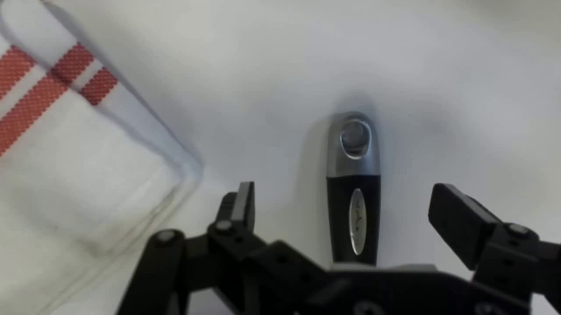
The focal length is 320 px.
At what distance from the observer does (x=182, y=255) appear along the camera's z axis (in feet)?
0.33

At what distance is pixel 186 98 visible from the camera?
0.19 m

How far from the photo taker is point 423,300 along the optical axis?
0.09 m

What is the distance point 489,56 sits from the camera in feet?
0.56

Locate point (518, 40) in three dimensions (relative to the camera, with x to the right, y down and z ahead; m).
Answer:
(0.124, -0.062, 0.168)

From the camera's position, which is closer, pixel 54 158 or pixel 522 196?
pixel 54 158

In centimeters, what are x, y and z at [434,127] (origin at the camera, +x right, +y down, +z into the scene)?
(8.9, -1.8, 18.5)

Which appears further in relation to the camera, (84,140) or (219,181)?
(219,181)

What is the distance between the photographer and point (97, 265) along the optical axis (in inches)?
6.80

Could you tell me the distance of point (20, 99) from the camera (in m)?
0.15

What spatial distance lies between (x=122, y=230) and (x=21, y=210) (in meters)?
0.05

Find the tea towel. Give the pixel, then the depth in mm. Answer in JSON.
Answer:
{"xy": [88, 175], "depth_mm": 164}

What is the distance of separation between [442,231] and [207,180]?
133mm

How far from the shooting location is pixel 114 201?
0.17 m

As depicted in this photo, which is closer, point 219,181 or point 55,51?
point 55,51

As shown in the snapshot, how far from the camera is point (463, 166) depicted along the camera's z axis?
19.1 cm

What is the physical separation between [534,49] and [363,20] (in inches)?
3.58

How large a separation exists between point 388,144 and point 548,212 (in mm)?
109
